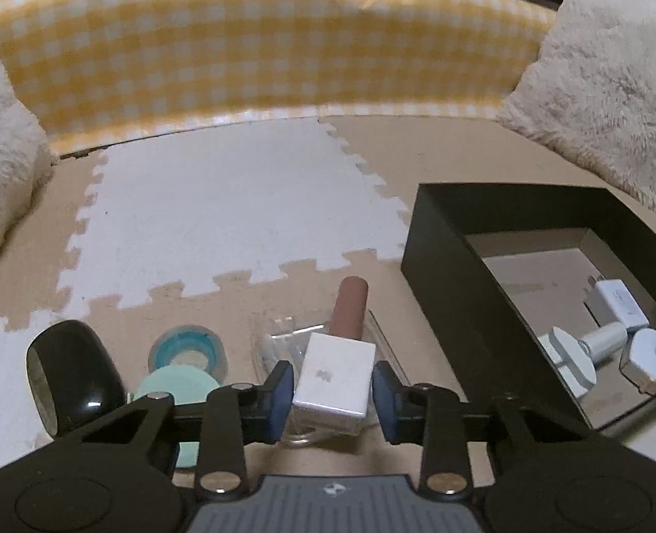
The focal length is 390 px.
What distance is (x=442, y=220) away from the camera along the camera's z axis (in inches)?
7.96

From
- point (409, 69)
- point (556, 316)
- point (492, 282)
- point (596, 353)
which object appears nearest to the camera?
point (492, 282)

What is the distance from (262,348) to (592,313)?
24.4 cm

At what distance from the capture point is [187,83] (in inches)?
16.08

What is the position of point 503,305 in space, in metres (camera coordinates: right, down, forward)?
(0.078, 0.017, 0.156)

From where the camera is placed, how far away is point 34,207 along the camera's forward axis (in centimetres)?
31.2

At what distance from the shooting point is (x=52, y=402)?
0.142 m

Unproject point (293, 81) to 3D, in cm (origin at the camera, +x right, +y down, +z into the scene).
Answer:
(-4.5, -23.9, 45.4)

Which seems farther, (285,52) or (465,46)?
(465,46)

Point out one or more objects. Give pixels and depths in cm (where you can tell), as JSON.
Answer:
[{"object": "brown cylinder", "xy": [350, 312], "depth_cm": 18.1}, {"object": "foam floor mat", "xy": [231, 214], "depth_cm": 31.1}, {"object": "clear plastic tray", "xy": [282, 351]}, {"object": "white block", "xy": [334, 382], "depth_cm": 14.4}]

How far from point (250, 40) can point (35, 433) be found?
1.416ft

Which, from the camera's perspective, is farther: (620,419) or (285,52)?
(285,52)

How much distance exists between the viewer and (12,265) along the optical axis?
247 millimetres

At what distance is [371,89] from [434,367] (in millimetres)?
420

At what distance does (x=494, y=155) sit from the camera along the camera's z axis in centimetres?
45.9

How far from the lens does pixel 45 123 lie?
0.366m

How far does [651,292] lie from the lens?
0.227 meters

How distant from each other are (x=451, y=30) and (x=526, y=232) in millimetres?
340
